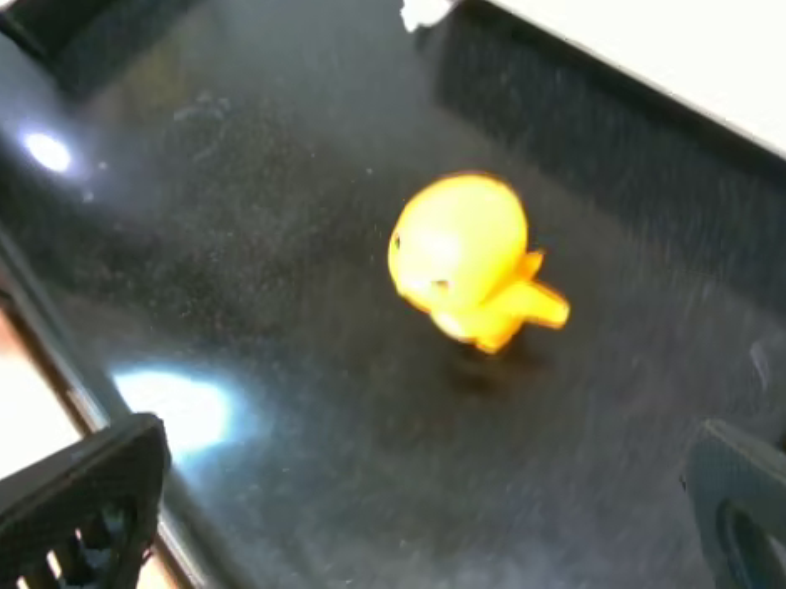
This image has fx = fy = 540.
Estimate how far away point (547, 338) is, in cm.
35.5
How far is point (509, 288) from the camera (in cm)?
27.6
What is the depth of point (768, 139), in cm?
29.0
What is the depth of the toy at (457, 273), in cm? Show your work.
Real span: about 6.5 cm
Opposite edges: (405, 299), (526, 241)
Span in the image = sqrt((526 - 405)^2 + (299 - 241)^2) = 134 px
Distance = focal length * real span / span in the image = 540 * 6.5 / 134 = 26.2 cm
